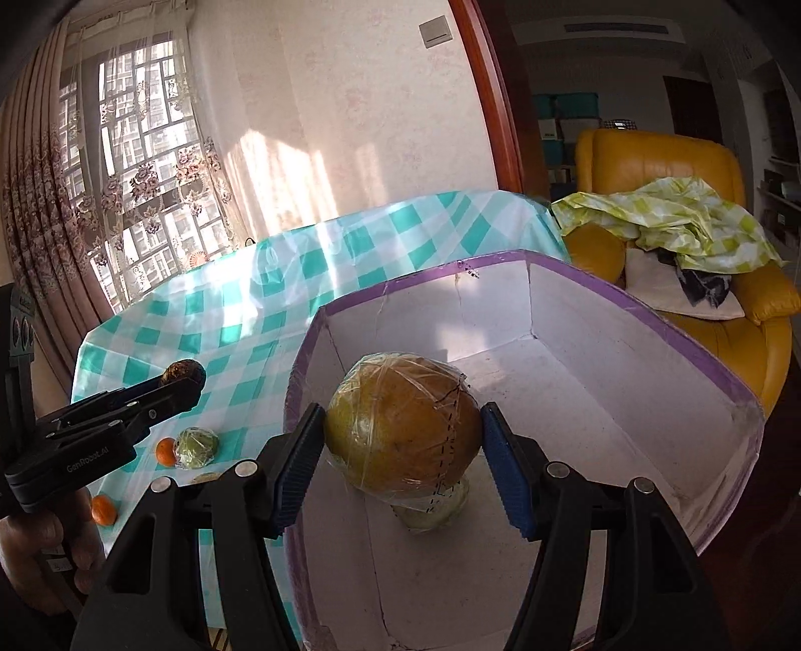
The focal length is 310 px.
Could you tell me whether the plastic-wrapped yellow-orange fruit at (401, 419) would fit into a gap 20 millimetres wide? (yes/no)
No.
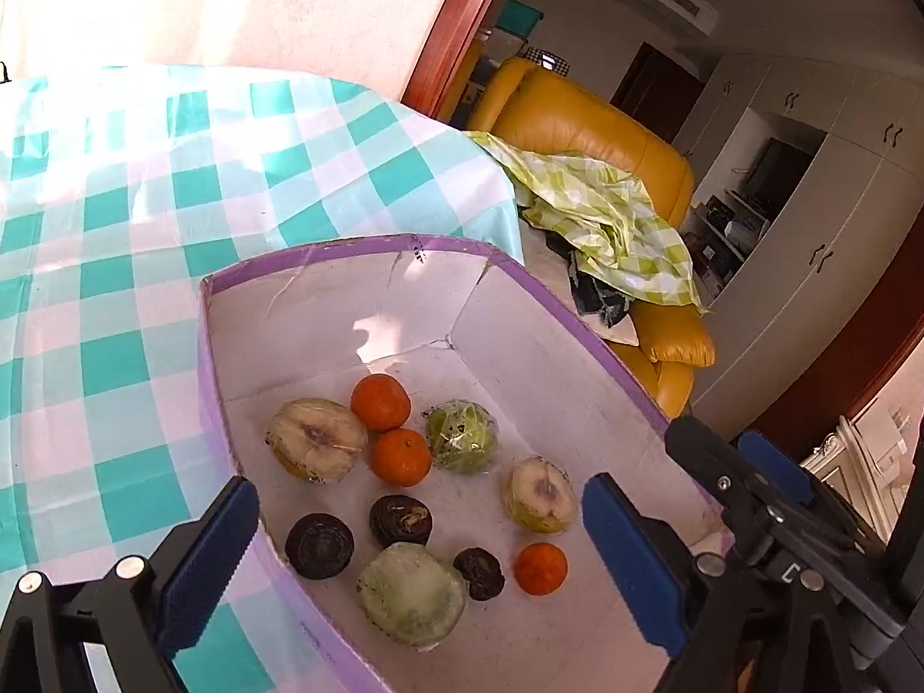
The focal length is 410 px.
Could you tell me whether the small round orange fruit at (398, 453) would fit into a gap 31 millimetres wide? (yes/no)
No.
